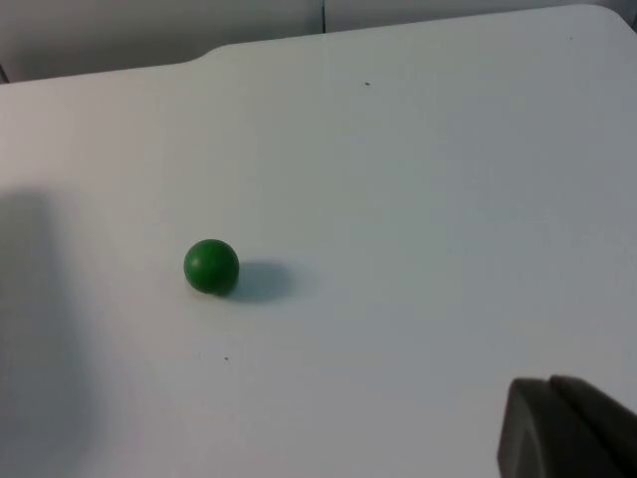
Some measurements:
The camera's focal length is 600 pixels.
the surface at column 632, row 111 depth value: 62 cm
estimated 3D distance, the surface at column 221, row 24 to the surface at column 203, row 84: 12 cm
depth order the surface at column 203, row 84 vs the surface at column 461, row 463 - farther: the surface at column 203, row 84
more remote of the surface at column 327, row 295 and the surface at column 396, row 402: the surface at column 327, row 295
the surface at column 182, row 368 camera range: 44 cm
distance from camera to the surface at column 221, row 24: 76 cm
